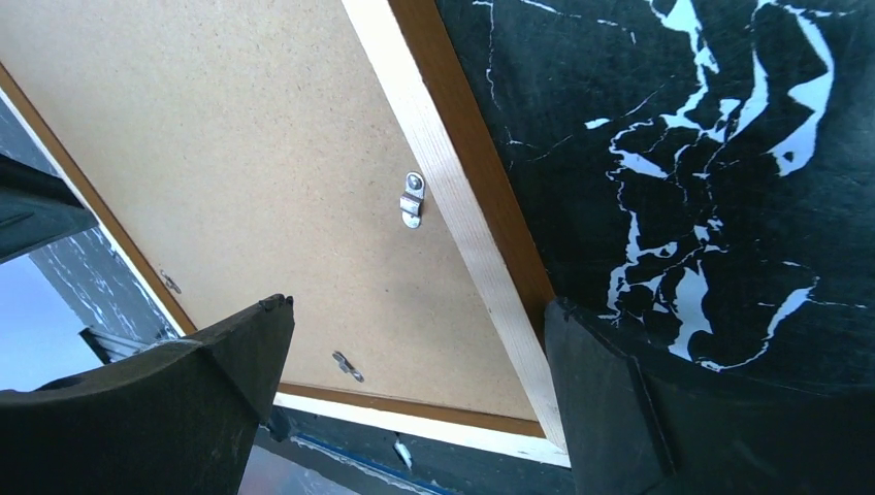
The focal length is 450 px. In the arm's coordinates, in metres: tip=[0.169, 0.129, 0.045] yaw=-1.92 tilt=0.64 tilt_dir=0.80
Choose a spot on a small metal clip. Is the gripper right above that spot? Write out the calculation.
Small metal clip: pixel (414, 216)
Going straight down, the gripper lands at: (453, 267)
Offset right in the picture ≈ -0.016 m
Offset up in the picture ≈ 0.018 m
Picture right, in the arm's axes = (cos(yaw), sin(yaw)) = (cos(-1.92), sin(-1.92)) = (-0.342, -0.940)
Picture up, in the arm's axes = (-sin(yaw), cos(yaw)) = (0.940, -0.342)
Move = offset right × picture right + offset up × picture up = -0.016 × (-0.342, -0.940) + 0.018 × (0.940, -0.342) = (0.022, 0.009) m
Goal = tip + move = (0.169, 0.129) + (0.022, 0.009) = (0.191, 0.138) m
Length of the move = √(0.022² + 0.009²) = 0.024 m
Lined up (within 0.02 m)? 0.024 ≥ 0.02, so no
